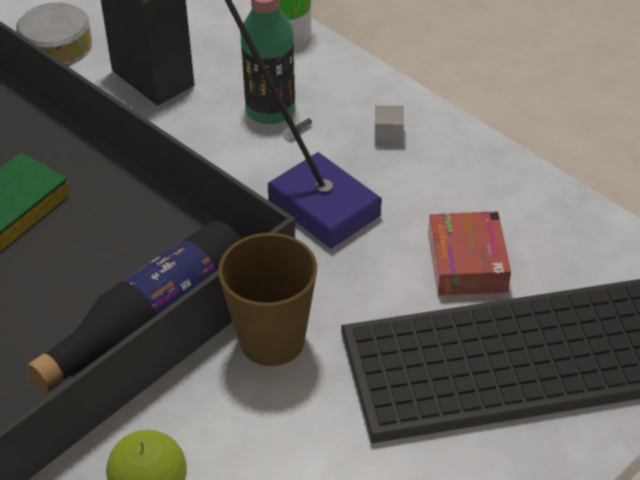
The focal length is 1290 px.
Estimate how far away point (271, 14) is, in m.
1.341
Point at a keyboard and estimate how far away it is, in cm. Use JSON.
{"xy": [496, 360], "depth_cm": 117.0}
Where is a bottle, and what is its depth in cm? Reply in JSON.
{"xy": [134, 303], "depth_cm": 115.4}
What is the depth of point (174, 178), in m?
1.337
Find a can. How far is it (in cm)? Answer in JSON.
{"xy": [57, 30], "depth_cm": 149.3}
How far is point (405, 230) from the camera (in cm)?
131.0
